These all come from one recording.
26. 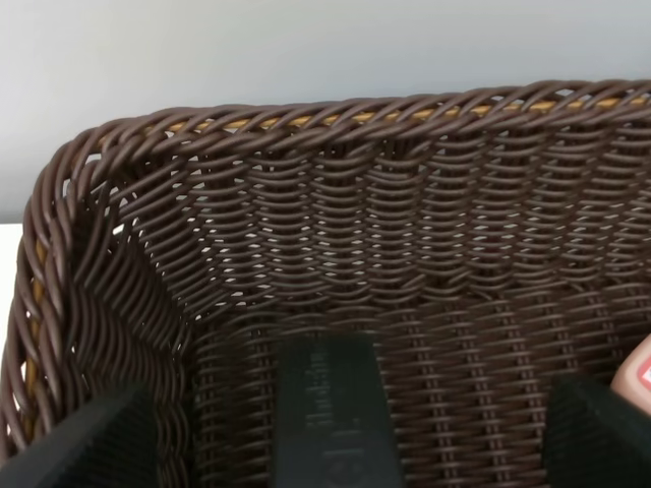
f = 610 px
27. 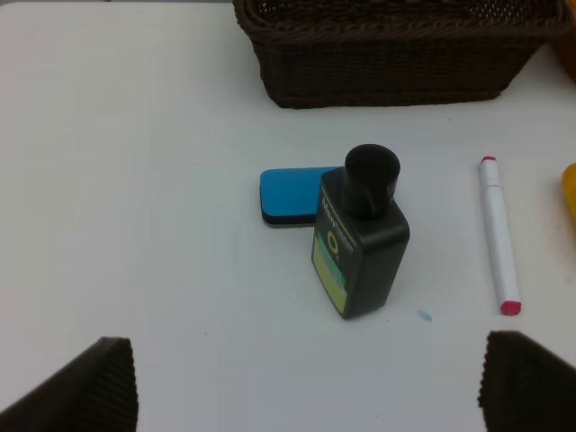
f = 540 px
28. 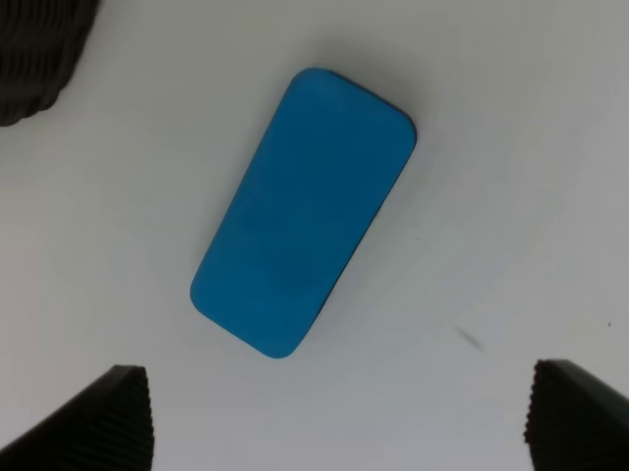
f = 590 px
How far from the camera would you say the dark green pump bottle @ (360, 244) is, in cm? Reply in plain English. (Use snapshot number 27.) 32.3 cm, roughly.
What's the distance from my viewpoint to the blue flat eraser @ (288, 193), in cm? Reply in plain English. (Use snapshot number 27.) I'd estimate 44.6 cm.
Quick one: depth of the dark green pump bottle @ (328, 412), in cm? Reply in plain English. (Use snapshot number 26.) That's 17.3 cm.
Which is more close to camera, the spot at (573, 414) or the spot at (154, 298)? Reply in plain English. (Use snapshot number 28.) The spot at (573, 414).
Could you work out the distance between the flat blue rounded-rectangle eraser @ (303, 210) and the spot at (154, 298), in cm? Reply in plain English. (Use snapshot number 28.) Looks like 9.3 cm.
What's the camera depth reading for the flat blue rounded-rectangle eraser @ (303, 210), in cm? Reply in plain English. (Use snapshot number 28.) Roughly 22.6 cm.
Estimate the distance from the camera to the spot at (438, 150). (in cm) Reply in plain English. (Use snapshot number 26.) Roughly 21.6 cm from the viewpoint.
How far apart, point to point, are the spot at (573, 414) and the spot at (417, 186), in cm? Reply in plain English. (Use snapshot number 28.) Around 13.8 cm, point to point.
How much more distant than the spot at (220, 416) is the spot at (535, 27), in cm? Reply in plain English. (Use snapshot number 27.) It's 9.8 cm farther away.
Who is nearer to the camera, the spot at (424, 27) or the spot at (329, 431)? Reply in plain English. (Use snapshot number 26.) The spot at (329, 431) is in front.
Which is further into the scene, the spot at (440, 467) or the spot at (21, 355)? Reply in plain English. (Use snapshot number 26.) It's the spot at (440, 467).
